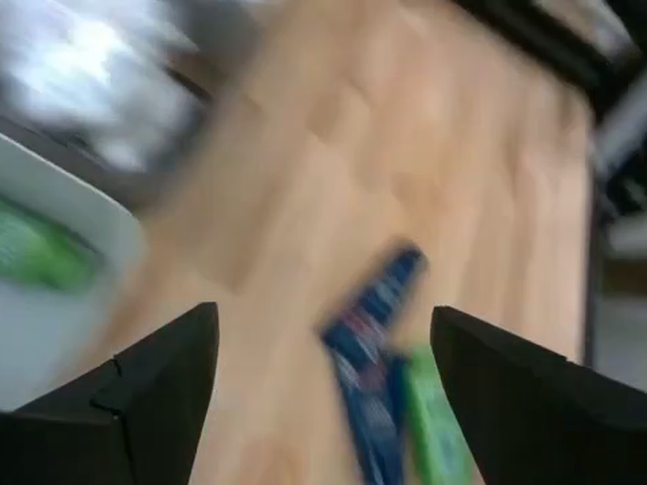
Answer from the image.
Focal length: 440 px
- How do the point at (450, 283) and the point at (190, 82) compare, which is closer to the camera? Answer in a sentence.
- From the camera's viewpoint, the closer of the point at (450, 283) and the point at (190, 82) is the point at (190, 82).
- What distance separates the point at (109, 239) from the camera? Roughly is fine. Answer in a sentence.
- From the viewpoint of this photo, the point at (109, 239) is 23 cm away.
- The point at (457, 182) to the point at (305, 224), how far? Roughly is fine. Answer in a sentence.
- The point at (305, 224) lies at a distance from the point at (457, 182) of about 17 cm.
- Tell me the distance from the viewpoint to the point at (305, 224). Roughly is fine. Answer in a sentence.
- Measured from the camera, the point at (305, 224) is 34 cm away.
- Which has the larger distance to the camera, the point at (457, 182) or the point at (450, 49)? Answer in a sentence.
- Depth comparison of the point at (457, 182) and the point at (450, 49): the farther is the point at (450, 49).
- camera to the point at (449, 353) distance pls
Roughly is fine. Answer in a sentence.
- From the lens, the point at (449, 353) is about 10 cm away.
